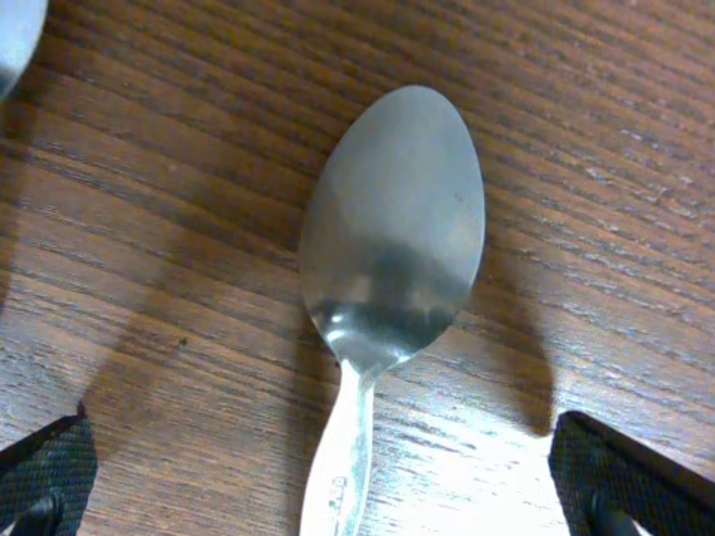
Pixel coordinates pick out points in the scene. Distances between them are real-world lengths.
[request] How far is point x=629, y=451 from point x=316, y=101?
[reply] 74 millimetres
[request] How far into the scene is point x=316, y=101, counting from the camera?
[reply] 79 millimetres
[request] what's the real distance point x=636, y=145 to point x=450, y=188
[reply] 36 millimetres
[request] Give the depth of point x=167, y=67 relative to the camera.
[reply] 76 millimetres
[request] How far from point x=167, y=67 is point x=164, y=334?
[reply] 47 millimetres
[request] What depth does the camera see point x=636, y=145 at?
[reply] 86 millimetres
